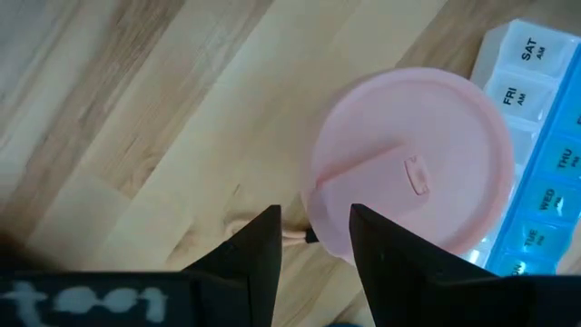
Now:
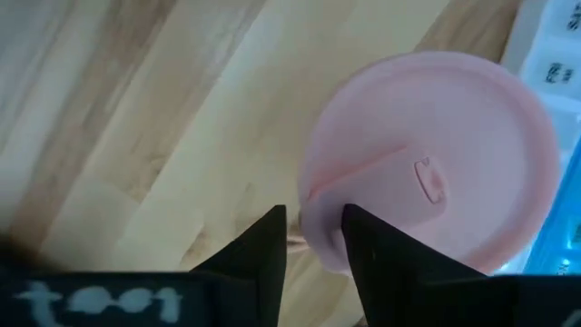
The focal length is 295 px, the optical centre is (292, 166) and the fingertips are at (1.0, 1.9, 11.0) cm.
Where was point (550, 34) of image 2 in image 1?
[507, 62]
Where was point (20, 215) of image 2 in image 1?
[9, 209]
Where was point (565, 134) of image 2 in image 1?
[520, 148]
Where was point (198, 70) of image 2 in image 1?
[195, 76]
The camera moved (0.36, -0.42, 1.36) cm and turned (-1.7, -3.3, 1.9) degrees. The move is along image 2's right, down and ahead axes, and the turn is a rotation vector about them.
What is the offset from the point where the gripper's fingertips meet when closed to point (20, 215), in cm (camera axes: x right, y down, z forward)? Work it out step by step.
Match in image 1: (9, 209)
Lens distortion: small
Corrected for the turn = (9, 209) rotated by (1.7, 3.3, -1.9) degrees = (42, 207)
Parallax in x = 42 - 20 = 22 px
Pixels from centre = 42 - 292 = -250 px
Depth = (focal length · move right - pixels from centre · move ahead) / parallax = (295 · 0.36 - (-250) · 1.36) / 22 = (106.2 - (-340)) / 22 = 446.2 / 22 = 20.3 cm
Right of the camera ≈ -19.0 cm
Down from the camera ≈ 3.4 cm
From the fingertips = (right, down, depth) - fingertips = (-19.0, 3.4, 20.3) - (1.0, 1.9, 11.0) = (-20.0, 1.5, 9.3) cm
If I closed now, would that point be between the fingertips? no
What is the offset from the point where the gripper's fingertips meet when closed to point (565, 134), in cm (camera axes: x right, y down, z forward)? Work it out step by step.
Match in image 1: (520, 148)
Lens distortion: small
Corrected for the turn = (520, 148) rotated by (1.7, 3.3, -1.9) degrees = (548, 130)
Parallax in x = 548 - 565 = -17 px
Pixels from centre = 548 - 292 = 256 px
Depth = (focal length · move right - pixels from centre · move ahead) / parallax = (295 · 0.36 - 256 · 1.36) / (-17) = (106.2 - 348.16) / (-17) = -241.96 / (-17) = 14.2 cm
Right of the camera ≈ 13.3 cm
Down from the camera ≈ -1.6 cm
From the fingertips = (right, down, depth) - fingertips = (13.3, -1.6, 14.2) - (1.0, 1.9, 11.0) = (12.3, -3.5, 3.2) cm
If I closed now, would that point be between the fingertips? no
